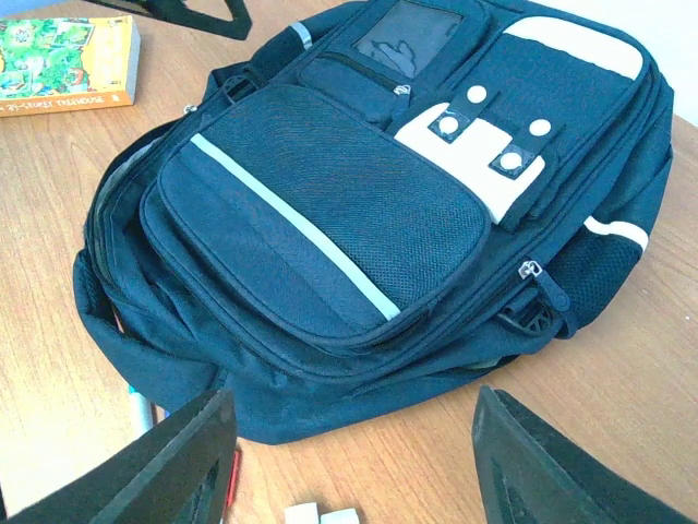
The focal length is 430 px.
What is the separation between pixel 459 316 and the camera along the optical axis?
0.262 meters

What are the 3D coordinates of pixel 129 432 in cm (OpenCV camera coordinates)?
(-15.0, 11.7, 28.9)

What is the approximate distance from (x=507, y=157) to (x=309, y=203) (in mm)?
149

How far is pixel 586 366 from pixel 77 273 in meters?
0.376

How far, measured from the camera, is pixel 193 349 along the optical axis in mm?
264

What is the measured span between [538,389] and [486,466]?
0.827ft

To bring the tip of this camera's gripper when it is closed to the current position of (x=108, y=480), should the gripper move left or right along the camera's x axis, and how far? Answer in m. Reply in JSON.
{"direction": "left", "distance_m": 0.034}

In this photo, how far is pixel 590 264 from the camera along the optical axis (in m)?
0.310

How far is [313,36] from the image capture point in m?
0.437

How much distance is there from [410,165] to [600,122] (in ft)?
0.455

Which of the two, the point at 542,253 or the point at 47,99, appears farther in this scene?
the point at 47,99

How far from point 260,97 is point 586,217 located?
0.280m

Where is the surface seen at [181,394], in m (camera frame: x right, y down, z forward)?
(-0.105, 0.083, 0.266)

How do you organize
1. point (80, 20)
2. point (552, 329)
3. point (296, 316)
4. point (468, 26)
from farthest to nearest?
point (80, 20) > point (468, 26) > point (552, 329) > point (296, 316)

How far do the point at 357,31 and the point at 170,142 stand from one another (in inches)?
8.36

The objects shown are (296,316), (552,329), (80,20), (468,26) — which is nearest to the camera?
(296,316)

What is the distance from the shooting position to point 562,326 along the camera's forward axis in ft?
0.998

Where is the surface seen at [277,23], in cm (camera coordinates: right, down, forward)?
(-9.5, -31.2, 55.8)

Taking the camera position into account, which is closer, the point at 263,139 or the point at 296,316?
the point at 296,316

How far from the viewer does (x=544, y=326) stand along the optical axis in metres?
0.300

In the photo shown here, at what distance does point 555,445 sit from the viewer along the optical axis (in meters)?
0.066

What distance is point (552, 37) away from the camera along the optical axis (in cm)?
34.9

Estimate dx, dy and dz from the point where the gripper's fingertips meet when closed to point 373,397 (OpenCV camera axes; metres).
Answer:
(0.014, 0.055, 0.182)

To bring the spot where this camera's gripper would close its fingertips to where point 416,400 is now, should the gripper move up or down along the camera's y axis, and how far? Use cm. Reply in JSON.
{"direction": "down", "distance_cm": 5.9}

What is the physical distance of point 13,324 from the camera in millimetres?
328

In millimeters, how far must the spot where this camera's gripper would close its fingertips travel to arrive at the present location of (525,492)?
38
